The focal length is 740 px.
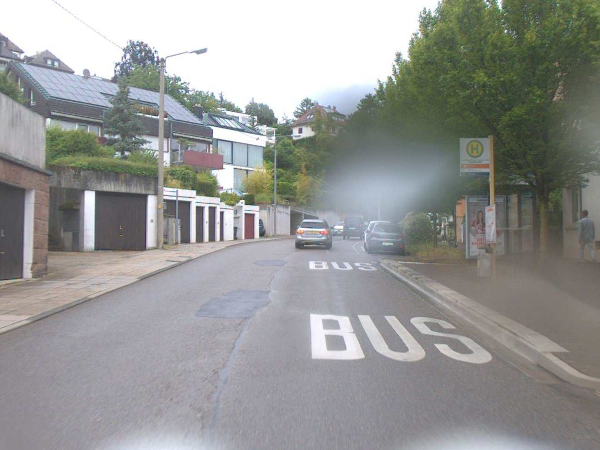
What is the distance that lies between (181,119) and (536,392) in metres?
60.2

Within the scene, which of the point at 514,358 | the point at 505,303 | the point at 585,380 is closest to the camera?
the point at 585,380

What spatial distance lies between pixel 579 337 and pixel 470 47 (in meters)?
9.70

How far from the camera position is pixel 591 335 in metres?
9.20

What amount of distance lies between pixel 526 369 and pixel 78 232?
25204 millimetres

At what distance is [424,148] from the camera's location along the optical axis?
25.3 meters

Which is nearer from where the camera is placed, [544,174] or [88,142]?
[544,174]

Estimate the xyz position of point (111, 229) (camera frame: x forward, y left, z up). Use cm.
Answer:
(3097, 791, -16)

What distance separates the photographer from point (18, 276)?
683 inches

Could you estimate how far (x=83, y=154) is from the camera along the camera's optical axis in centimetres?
3091

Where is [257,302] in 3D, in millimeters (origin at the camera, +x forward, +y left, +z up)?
(13454, 766, -1349)

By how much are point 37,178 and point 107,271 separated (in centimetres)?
285

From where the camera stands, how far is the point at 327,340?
31.3 ft

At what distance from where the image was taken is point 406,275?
65.9 ft

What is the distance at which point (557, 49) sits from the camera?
616 inches

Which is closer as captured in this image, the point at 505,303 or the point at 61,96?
the point at 505,303

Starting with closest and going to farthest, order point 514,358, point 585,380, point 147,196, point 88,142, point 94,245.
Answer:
point 585,380 < point 514,358 < point 94,245 < point 147,196 < point 88,142

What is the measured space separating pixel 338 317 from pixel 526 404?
541 centimetres

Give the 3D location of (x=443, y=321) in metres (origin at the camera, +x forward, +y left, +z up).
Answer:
(11.72, -2.29, -1.47)

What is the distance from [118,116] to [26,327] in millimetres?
45928

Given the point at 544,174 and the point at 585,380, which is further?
the point at 544,174

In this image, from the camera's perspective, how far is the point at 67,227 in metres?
31.0

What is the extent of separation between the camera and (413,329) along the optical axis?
35.1 ft
